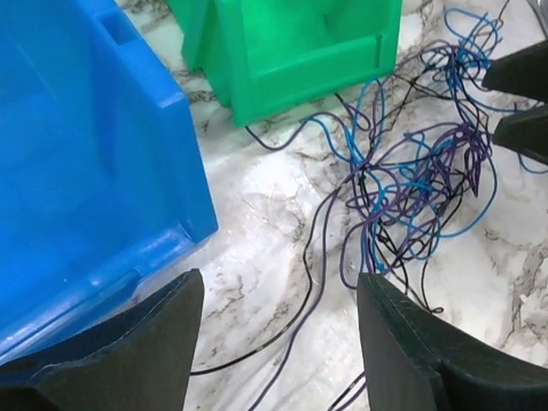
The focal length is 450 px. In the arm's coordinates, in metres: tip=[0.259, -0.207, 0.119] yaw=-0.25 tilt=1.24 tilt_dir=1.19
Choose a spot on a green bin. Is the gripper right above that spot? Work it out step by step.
Green bin: pixel (288, 28)
Going straight down, the gripper lands at: (220, 323)
Offset right in the image: about 0.032 m
Offset up in the image: about 0.202 m
Image right, in the arm's axes = (cos(yaw), sin(yaw)) = (cos(-0.25), sin(-0.25)) = (0.969, -0.247)
Image up, in the arm's axes = (-sin(yaw), cos(yaw)) = (0.247, 0.969)
Move = offset right * image right + offset up * image up = 0.032 * (0.969, -0.247) + 0.202 * (0.247, 0.969) = (0.081, 0.188) m
Goal = tip + move = (0.259, -0.207) + (0.081, 0.188) = (0.340, -0.019) m
Length of the move = sqrt(0.081^2 + 0.188^2) = 0.205 m
Lined up (within 0.02 m)? 0.205 >= 0.02, so no
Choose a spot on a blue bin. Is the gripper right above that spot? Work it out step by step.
Blue bin: pixel (71, 191)
Going straight down, the gripper lands at: (220, 323)
Offset right in the image: about -0.082 m
Offset up in the image: about 0.062 m
Image right, in the arm's axes = (cos(yaw), sin(yaw)) = (cos(-0.25), sin(-0.25)) = (0.969, -0.247)
Image up, in the arm's axes = (-sin(yaw), cos(yaw)) = (0.247, 0.969)
Move = offset right * image right + offset up * image up = -0.082 * (0.969, -0.247) + 0.062 * (0.247, 0.969) = (-0.064, 0.080) m
Goal = tip + move = (0.259, -0.207) + (-0.064, 0.080) = (0.195, -0.127) m
Length of the move = sqrt((-0.064)^2 + 0.080^2) = 0.102 m
Lined up (within 0.02 m)? 0.102 >= 0.02, so no
